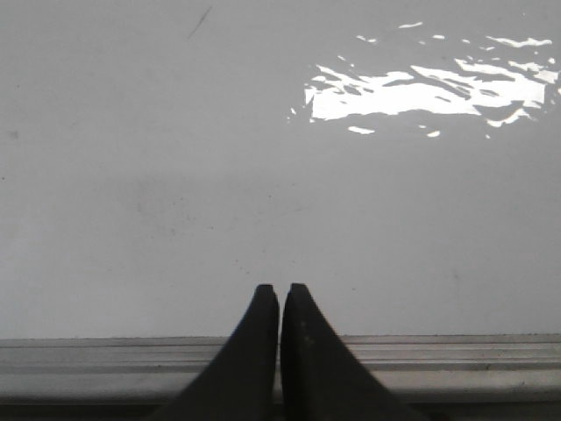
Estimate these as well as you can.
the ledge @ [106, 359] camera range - 159 millimeters
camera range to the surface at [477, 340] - 154 millimeters
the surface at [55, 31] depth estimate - 186 millimeters
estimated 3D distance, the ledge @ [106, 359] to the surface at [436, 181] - 139 millimeters
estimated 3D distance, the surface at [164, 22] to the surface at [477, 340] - 174 millimeters
